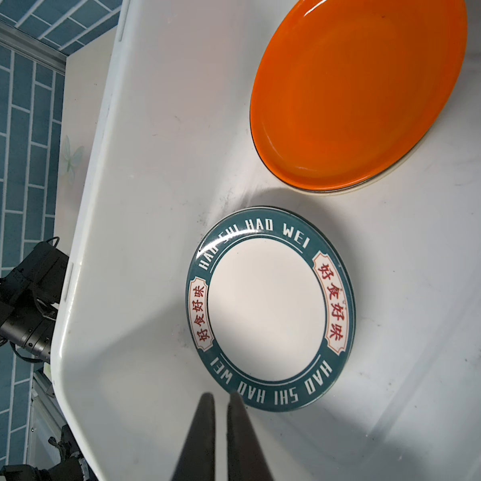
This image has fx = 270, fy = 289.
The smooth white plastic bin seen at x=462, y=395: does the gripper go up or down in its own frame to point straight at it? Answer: down
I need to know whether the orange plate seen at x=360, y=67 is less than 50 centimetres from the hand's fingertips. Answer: yep
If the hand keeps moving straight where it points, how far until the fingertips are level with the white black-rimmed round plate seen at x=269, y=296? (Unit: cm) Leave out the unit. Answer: 16.5
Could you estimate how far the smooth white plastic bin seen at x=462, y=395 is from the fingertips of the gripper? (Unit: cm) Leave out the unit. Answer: 19.3
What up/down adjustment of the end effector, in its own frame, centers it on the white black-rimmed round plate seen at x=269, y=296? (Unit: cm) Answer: down 7.5
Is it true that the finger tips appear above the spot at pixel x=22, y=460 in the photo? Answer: yep
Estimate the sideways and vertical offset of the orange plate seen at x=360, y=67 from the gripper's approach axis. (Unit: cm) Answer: right 11.1 / up 11.2
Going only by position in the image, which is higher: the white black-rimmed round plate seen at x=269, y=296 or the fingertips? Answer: the white black-rimmed round plate seen at x=269, y=296
